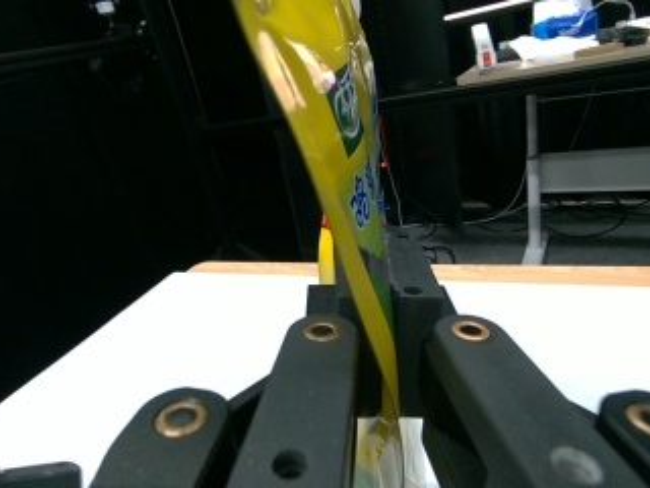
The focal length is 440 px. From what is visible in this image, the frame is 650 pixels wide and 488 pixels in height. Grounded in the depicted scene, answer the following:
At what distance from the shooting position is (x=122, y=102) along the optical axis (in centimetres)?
132.2

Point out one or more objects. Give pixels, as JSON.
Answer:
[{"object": "pouch", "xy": [346, 184]}]

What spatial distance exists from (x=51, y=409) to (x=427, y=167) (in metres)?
1.591

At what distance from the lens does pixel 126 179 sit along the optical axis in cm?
134.4

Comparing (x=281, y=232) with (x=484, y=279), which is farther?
(x=281, y=232)

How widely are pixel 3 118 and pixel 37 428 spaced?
91.4 centimetres

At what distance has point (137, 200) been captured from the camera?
137.8 cm

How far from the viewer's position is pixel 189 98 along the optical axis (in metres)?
1.460

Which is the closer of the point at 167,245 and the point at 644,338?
the point at 644,338

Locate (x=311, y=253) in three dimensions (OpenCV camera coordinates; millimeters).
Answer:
(-51, 36, 1763)

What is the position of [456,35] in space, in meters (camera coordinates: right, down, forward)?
(0.437, -0.694, 1.456)

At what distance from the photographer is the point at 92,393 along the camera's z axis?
462 millimetres

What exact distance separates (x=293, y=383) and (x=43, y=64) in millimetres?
1312

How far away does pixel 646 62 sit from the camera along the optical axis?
0.904 meters

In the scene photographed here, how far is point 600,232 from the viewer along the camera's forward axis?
1674 mm

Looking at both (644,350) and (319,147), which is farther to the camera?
(644,350)

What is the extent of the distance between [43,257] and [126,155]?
383 mm

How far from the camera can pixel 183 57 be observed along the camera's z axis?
1.424 m
